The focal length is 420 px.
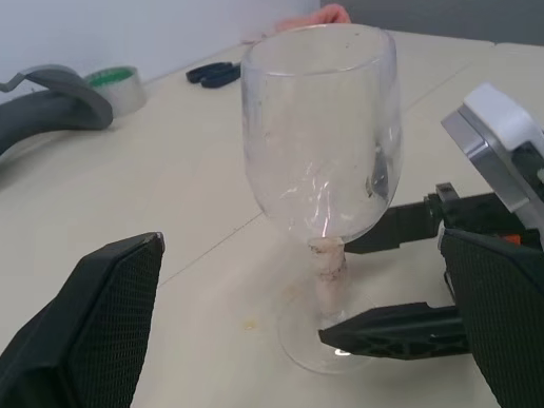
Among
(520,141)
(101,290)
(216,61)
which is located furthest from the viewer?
(216,61)

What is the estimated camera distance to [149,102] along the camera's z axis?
61.4 centimetres

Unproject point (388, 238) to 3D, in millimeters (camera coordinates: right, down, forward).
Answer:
(73, 22, 261)

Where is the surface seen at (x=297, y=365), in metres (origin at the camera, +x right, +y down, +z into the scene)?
(0.015, 0.093, 0.239)

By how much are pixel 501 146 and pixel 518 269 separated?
0.312 ft

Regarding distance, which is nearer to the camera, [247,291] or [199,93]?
[247,291]

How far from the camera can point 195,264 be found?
1.052 feet

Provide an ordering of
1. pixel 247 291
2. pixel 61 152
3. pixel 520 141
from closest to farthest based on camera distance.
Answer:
pixel 520 141 → pixel 247 291 → pixel 61 152

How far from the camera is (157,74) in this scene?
701mm

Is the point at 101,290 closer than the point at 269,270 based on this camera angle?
Yes

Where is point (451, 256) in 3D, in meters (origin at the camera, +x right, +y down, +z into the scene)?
(0.042, 0.012, 0.096)

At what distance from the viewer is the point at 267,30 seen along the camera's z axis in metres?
0.828

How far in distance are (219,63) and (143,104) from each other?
0.154m

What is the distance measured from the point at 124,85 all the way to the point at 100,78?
0.208ft

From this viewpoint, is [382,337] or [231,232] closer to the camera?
[382,337]

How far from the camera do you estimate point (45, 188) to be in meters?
0.446

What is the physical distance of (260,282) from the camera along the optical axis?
11.63 inches

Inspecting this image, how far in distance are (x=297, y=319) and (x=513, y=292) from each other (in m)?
0.201

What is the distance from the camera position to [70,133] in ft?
1.825

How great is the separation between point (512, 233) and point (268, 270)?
164 millimetres

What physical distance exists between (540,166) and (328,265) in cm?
10.1

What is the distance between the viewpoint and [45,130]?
544 mm

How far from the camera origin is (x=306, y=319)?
0.864 ft
